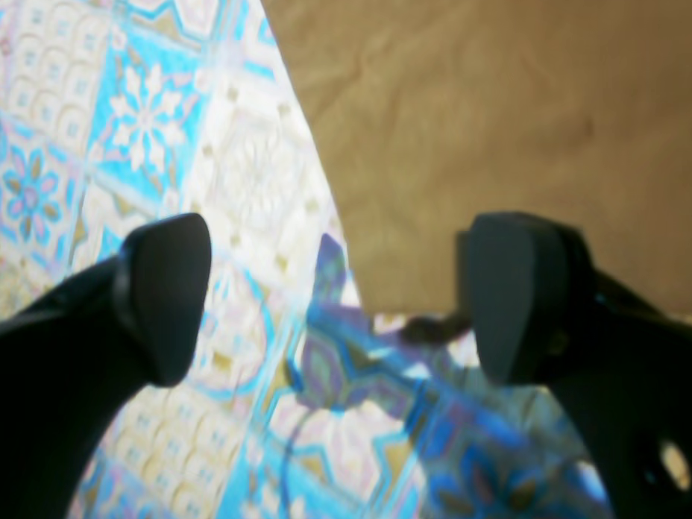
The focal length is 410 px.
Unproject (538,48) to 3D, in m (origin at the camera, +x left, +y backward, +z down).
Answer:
(-0.072, -0.150, -0.079)

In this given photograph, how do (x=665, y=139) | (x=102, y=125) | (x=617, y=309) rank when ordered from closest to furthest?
(x=617, y=309) → (x=665, y=139) → (x=102, y=125)

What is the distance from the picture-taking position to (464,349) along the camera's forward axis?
177 mm

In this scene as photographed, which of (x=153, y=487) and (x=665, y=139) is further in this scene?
(x=153, y=487)

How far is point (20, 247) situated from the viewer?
0.316 metres

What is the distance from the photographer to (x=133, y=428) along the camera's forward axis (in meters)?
0.276

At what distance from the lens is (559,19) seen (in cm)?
14.7

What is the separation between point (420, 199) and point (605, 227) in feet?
0.232

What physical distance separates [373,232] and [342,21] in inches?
3.89

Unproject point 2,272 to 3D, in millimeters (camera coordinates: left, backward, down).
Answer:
(277, -328, 11)

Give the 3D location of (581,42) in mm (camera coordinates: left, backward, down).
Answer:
(-85, -144, -78)

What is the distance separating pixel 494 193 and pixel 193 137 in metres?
0.170

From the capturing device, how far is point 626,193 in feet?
0.469

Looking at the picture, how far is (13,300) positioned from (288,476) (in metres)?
0.270

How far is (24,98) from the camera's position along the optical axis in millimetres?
299

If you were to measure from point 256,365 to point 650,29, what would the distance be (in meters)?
0.226

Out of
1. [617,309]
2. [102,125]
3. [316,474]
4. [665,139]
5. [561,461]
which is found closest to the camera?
[617,309]

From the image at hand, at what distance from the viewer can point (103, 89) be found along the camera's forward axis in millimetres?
264

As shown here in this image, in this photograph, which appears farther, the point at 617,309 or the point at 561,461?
the point at 561,461

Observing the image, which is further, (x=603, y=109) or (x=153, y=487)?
(x=153, y=487)

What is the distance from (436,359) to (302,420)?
8.4 centimetres

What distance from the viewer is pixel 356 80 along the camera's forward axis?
185mm

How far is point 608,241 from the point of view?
0.146 metres
